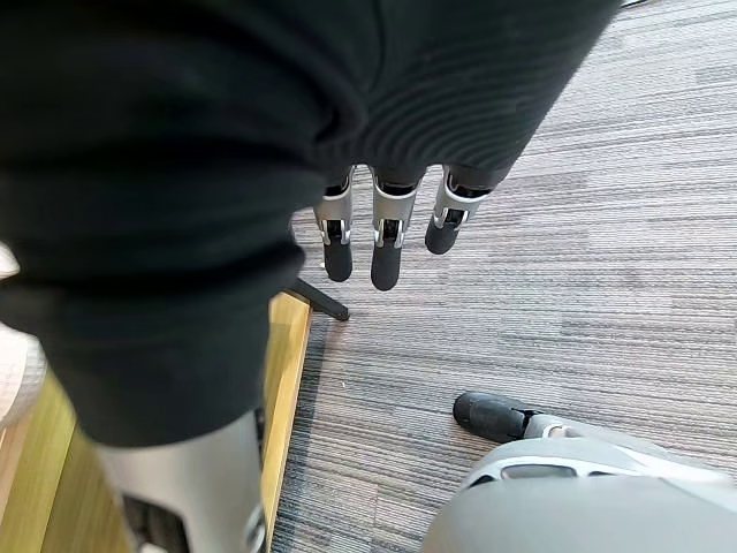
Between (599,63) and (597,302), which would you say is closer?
(597,302)

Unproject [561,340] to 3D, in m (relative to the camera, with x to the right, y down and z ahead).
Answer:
(0.295, 0.074, 0.505)

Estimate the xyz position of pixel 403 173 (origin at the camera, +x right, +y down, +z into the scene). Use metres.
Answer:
(0.011, -0.029, 0.088)

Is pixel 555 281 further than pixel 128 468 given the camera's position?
Yes

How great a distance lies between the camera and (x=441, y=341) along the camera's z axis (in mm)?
574

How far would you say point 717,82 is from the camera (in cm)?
51.1

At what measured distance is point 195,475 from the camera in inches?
2.18

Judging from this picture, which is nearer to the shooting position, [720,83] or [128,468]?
[128,468]

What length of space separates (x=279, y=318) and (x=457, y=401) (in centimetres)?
31.3

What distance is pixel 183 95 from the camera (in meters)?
0.04

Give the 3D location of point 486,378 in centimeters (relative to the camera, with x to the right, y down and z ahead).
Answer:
(19.5, 13.7, 53.2)

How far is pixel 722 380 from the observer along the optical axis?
1.383 ft

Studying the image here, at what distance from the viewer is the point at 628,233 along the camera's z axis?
50.9 centimetres

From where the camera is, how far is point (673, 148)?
0.52 meters

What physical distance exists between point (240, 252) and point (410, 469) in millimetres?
573

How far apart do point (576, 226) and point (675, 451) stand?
326mm

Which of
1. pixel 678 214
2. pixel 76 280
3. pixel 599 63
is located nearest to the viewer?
pixel 76 280

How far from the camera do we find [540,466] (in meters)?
0.16

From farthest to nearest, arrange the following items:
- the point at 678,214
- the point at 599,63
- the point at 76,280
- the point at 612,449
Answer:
the point at 599,63 → the point at 678,214 → the point at 612,449 → the point at 76,280

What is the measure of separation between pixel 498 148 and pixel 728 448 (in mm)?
571

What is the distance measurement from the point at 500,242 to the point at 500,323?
0.450 feet

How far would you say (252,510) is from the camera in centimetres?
6.6

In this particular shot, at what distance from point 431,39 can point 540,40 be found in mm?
16
